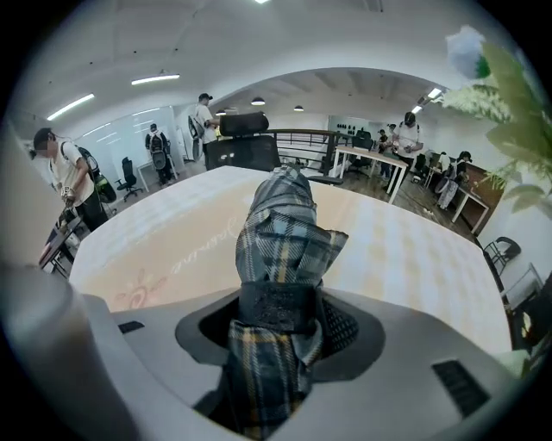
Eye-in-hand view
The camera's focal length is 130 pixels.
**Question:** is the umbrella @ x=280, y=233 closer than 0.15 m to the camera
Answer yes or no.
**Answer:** yes

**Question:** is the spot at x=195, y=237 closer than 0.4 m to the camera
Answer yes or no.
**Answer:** yes

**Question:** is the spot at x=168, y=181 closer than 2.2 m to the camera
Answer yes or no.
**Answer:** no

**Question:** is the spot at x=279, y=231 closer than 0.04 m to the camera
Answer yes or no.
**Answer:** no

